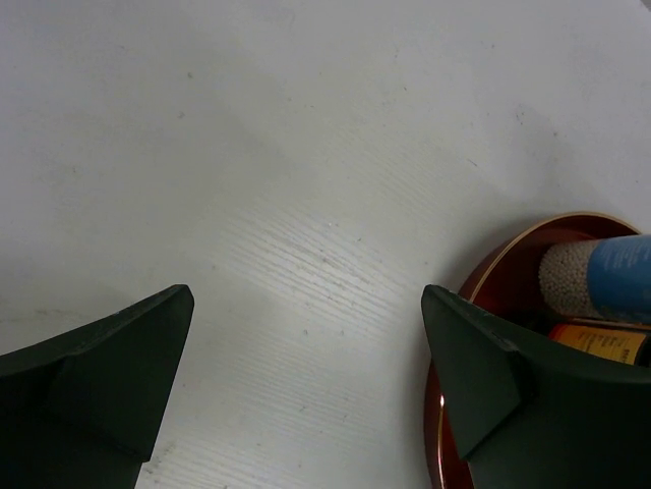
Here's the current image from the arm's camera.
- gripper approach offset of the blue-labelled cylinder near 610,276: 7.0 cm
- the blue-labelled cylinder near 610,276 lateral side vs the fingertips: Right
